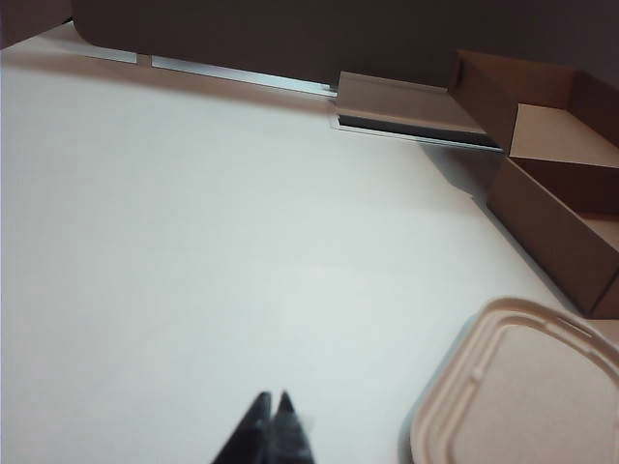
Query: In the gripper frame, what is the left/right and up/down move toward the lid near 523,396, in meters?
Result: 0.139 m right / 0.148 m down.
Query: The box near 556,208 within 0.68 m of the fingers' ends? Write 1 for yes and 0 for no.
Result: 1
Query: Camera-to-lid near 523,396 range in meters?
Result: ~0.281 m.
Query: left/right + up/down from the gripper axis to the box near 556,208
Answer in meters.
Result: 0.231 m right / 0.101 m down.
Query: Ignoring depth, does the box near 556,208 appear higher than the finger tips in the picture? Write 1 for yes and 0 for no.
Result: 1.
